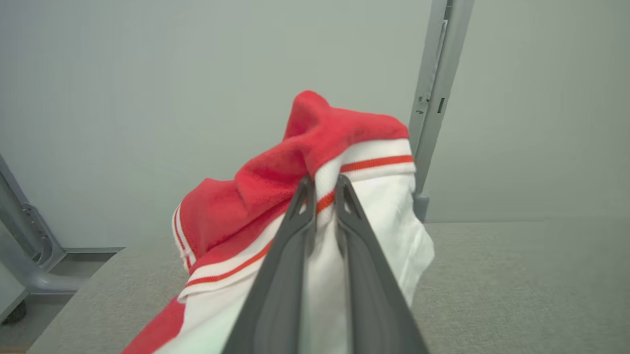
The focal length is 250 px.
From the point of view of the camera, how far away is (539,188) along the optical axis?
2.159 feet

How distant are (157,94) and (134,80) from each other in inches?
1.86

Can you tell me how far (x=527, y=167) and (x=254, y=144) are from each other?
0.69 metres

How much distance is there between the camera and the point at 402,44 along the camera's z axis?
0.47m

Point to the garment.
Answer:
(307, 146)

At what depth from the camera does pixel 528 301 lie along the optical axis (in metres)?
0.27

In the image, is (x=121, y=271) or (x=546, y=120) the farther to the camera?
(x=546, y=120)

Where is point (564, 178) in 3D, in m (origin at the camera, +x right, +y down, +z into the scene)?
(0.689, 0.006, 0.648)

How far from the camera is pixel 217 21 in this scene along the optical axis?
43.7 cm

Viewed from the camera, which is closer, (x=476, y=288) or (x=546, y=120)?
(x=476, y=288)

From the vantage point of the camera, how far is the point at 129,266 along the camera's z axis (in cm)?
33.7

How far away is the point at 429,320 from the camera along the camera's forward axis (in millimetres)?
252

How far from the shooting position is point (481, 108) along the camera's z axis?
543mm

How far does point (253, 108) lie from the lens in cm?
51.8

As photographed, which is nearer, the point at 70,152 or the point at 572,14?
the point at 572,14

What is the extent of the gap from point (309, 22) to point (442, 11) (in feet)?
0.82

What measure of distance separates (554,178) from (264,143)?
776 mm

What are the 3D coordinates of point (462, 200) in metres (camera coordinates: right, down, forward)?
(0.401, 0.063, 0.667)
